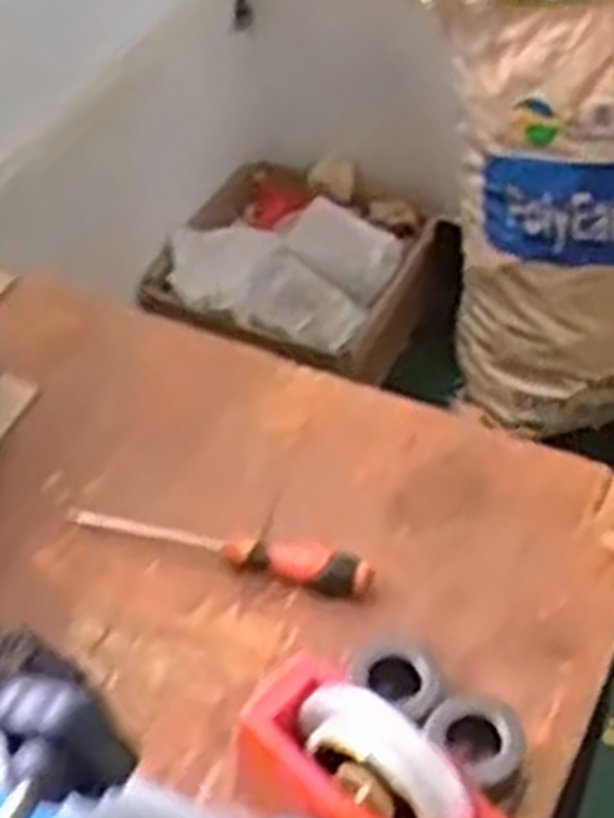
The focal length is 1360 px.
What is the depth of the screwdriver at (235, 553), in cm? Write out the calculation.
Opposite edges: (71, 513), (372, 587)
Physical size parallel to the image plane: about 21.4 cm
Size in the image = sqrt((372 - 71)^2 + (587 - 513)^2) = 310 px
Distance = focal length * physical size / size in the image = 1360 * 21.4 / 310 = 93.9 cm
